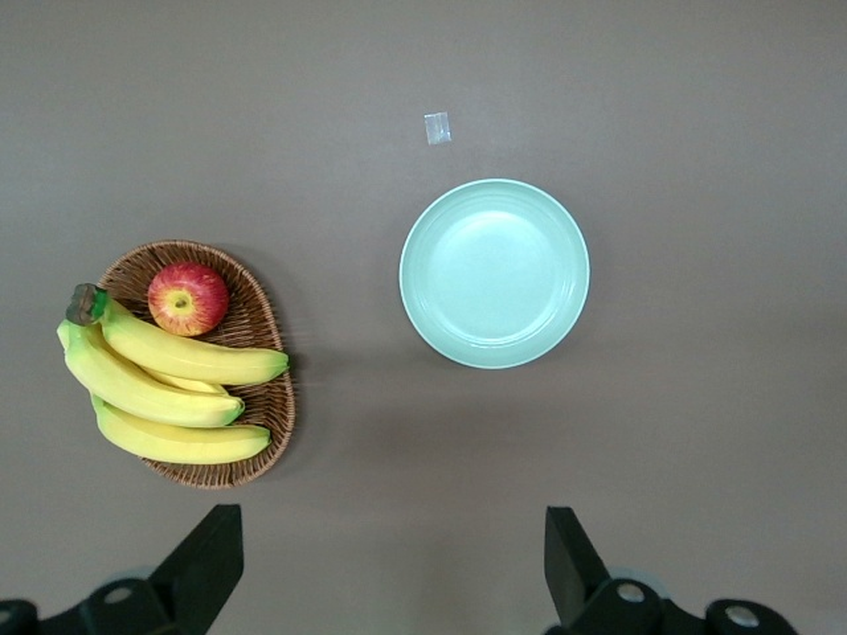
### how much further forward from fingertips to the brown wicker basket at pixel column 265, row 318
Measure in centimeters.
38.4

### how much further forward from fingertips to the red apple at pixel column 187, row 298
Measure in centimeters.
34.2

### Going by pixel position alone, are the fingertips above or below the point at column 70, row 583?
above

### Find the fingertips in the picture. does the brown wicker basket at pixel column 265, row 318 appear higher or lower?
higher

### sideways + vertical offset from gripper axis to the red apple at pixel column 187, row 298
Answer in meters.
0.226 left, 0.057 up

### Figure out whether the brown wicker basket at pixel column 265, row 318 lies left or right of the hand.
left

